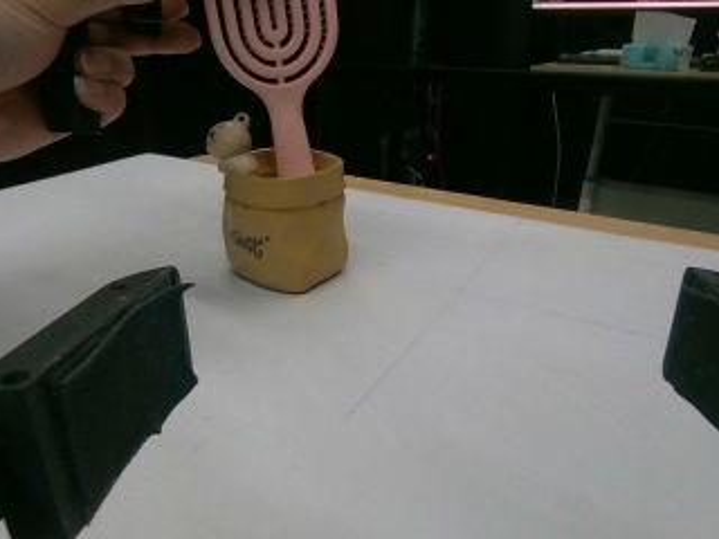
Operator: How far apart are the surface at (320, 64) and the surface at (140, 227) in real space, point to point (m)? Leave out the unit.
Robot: 0.237
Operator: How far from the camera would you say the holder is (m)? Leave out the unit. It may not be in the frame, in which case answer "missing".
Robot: 0.291
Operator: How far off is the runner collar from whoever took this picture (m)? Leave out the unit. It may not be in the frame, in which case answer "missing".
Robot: missing
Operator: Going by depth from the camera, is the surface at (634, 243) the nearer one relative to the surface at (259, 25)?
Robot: no
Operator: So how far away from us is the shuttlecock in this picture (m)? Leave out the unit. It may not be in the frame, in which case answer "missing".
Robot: missing
